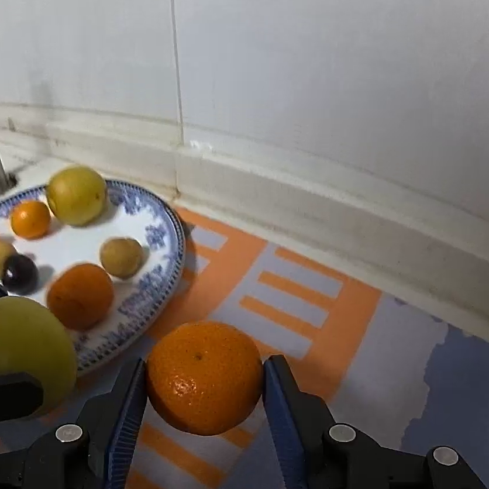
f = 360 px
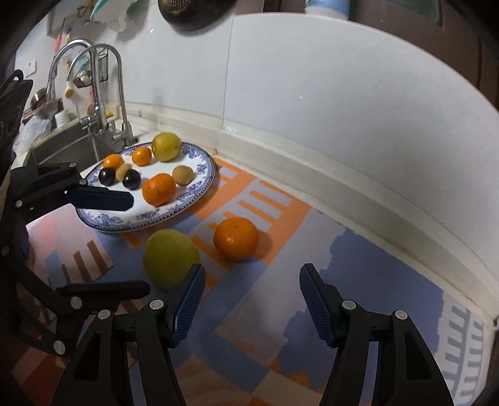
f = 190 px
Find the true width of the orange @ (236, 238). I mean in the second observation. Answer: 1.6 inches wide.
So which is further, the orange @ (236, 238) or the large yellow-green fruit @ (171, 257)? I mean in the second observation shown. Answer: The orange, it's more distant.
